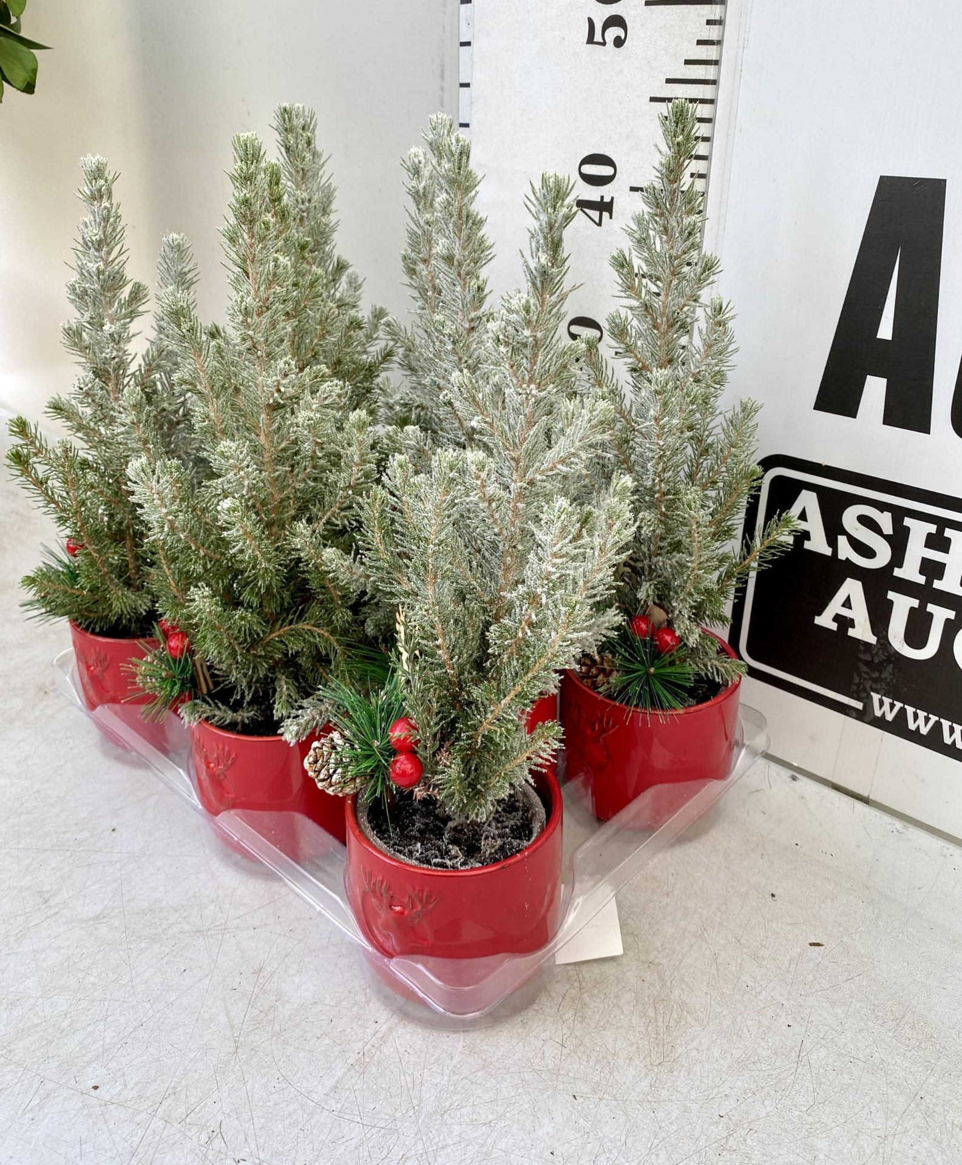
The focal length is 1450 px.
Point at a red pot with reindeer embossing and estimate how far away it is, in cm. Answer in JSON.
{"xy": [461, 895], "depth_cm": 67.9}
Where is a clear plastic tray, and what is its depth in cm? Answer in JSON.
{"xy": [328, 859], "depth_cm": 77.7}
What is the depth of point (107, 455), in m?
0.837
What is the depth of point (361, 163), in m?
1.010
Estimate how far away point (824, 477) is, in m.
0.824
